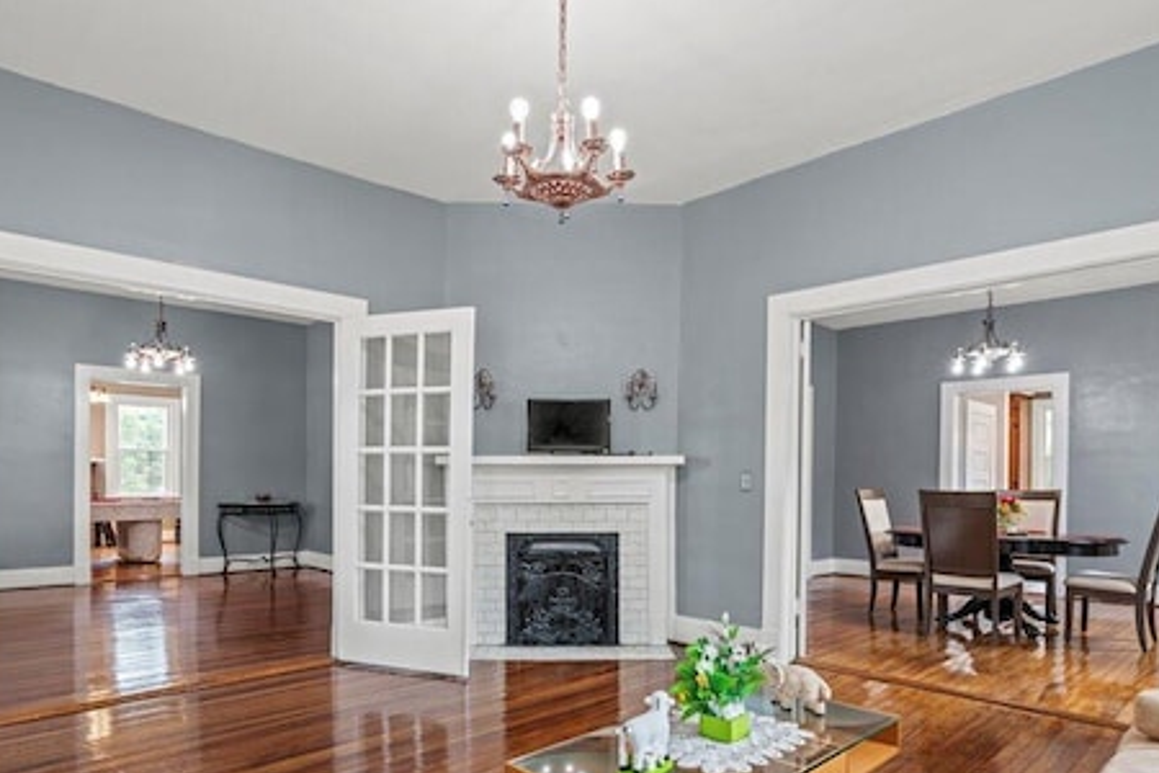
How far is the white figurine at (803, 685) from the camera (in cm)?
265.6
